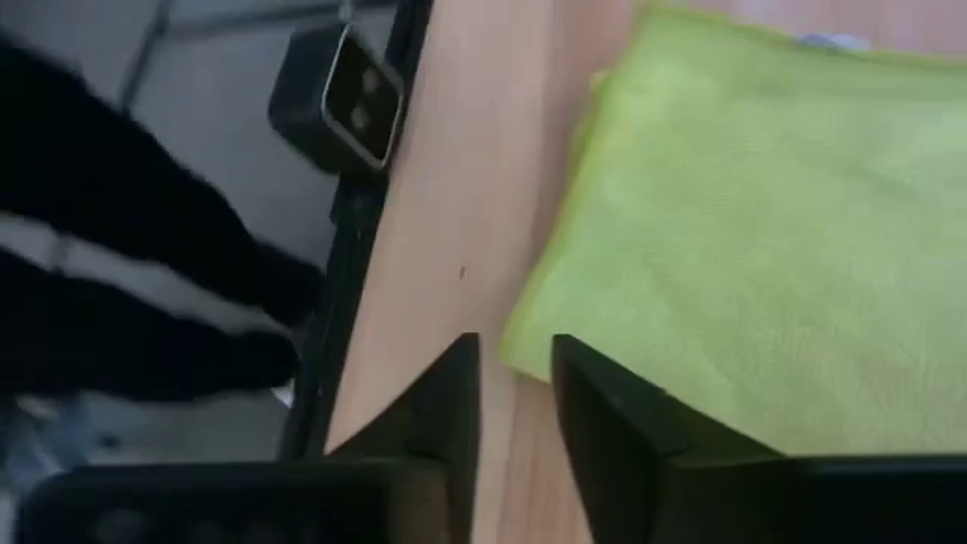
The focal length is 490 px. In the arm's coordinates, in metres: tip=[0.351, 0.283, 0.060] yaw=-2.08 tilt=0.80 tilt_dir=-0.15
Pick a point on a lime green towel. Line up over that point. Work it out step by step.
Lime green towel: pixel (753, 265)
Where the gripper would land: (578, 393)
Offset right in the image ≈ 0.063 m
Offset up in the image ≈ 0.040 m
Image right, in the arm's axes = (cos(yaw), sin(yaw)) = (cos(-2.08), sin(-2.08)) = (-0.487, -0.873)
Image up, in the arm's axes = (-sin(yaw), cos(yaw)) = (0.873, -0.487)
Move = offset right × image right + offset up × image up = 0.063 × (-0.487, -0.873) + 0.040 × (0.873, -0.487) = (0.004, -0.074) m
Goal = tip + move = (0.351, 0.283) + (0.004, -0.074) = (0.355, 0.209) m
Distance to move = √(0.004² + (-0.074)²) = 0.074 m
Lined up before moving (within 0.02 m)? 0.074 ≥ 0.02, so no
